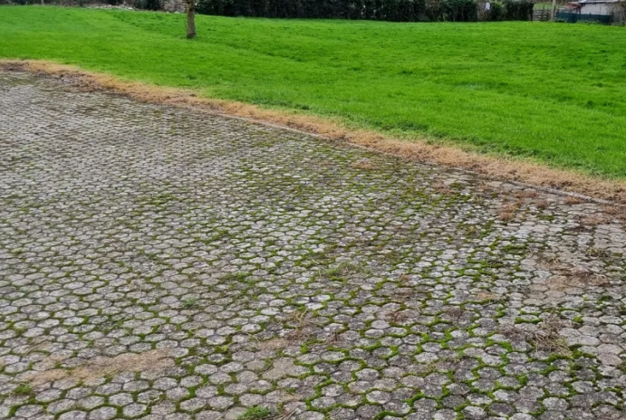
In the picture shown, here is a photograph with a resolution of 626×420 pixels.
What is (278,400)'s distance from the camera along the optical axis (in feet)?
14.3

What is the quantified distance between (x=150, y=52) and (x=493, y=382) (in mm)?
19381

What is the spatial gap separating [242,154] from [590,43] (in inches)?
815

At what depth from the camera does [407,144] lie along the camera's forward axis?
11.1 m

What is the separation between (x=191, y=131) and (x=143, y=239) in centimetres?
528

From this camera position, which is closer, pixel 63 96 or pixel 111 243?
pixel 111 243

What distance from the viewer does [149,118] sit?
1337cm

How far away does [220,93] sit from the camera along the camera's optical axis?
15.6 metres

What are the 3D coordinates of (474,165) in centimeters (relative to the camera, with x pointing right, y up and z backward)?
(240, 66, -998)

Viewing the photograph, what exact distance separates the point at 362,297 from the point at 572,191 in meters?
4.27

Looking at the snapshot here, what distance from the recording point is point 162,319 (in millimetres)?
5507

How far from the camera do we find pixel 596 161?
10.1m

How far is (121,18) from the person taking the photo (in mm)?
33220

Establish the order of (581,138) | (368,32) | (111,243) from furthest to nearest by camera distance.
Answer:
(368,32) > (581,138) > (111,243)

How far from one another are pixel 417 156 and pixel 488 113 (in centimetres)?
394

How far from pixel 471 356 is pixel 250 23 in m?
30.3

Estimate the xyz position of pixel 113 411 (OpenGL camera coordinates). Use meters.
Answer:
(-1.25, -1.27, -4.33)

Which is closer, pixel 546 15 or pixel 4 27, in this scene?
pixel 4 27

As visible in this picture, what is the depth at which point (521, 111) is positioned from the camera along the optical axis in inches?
551

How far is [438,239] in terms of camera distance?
7.16 metres

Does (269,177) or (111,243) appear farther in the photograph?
(269,177)

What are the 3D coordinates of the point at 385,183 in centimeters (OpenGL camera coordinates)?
(99, 36, -916)

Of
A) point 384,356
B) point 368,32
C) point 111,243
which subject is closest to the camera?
point 384,356
